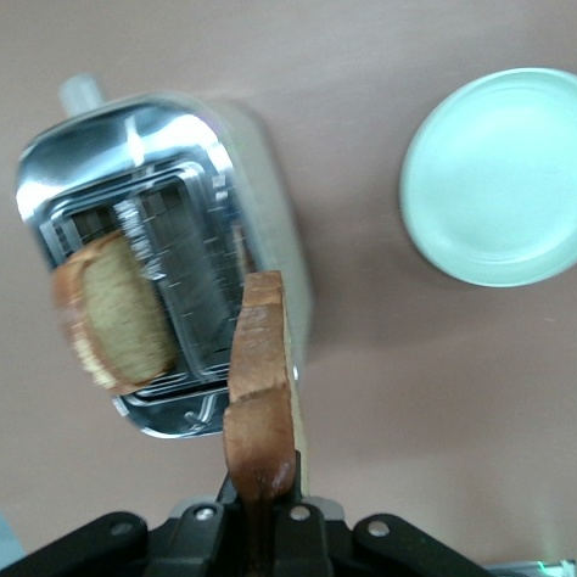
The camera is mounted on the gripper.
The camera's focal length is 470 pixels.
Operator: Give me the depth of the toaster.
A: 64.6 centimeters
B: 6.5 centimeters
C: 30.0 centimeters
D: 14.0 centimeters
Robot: C
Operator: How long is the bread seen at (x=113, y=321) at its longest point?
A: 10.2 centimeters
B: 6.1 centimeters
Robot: A
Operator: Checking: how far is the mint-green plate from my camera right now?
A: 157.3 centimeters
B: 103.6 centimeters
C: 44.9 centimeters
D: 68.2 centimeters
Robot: C
